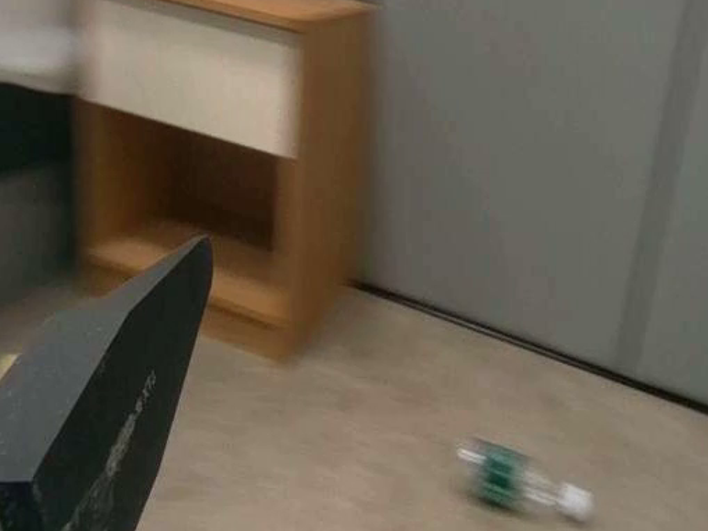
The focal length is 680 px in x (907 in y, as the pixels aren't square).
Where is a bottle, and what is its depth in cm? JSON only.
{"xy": [504, 481], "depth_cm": 86.7}
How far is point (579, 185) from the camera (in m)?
1.075
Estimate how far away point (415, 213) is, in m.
1.177
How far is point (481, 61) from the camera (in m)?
1.067
